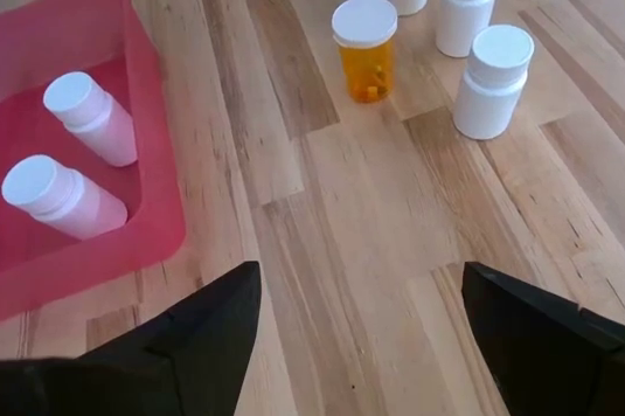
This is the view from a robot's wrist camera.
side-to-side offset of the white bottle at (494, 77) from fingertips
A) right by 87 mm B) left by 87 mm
A)
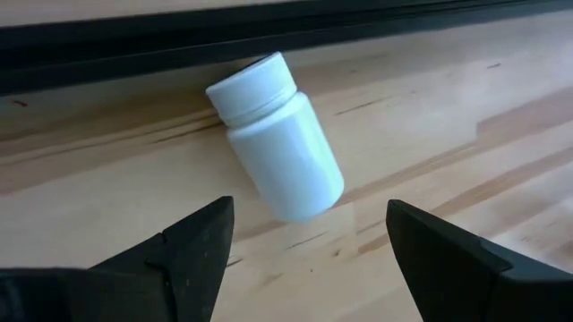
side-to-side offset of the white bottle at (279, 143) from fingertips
Left by 14 mm.
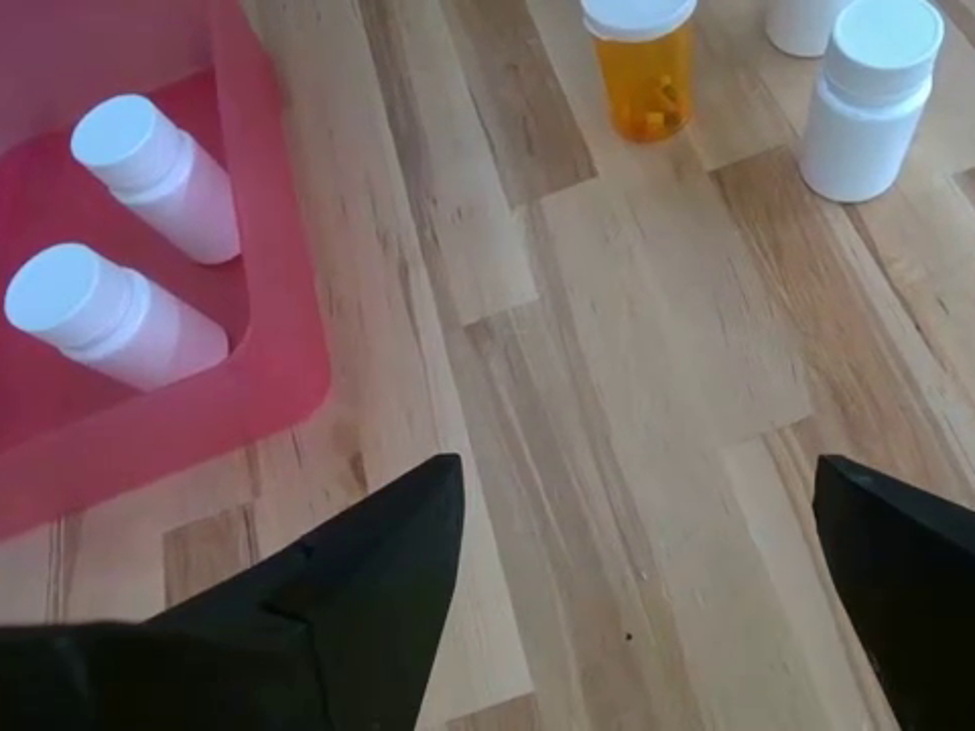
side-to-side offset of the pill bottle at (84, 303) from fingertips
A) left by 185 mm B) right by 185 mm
A)
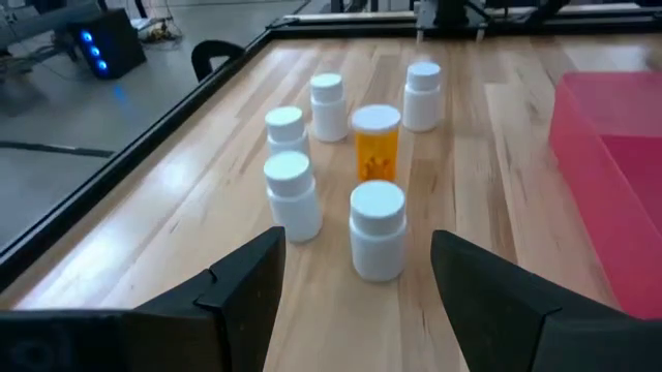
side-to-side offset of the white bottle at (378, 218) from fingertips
Right by 17 mm.
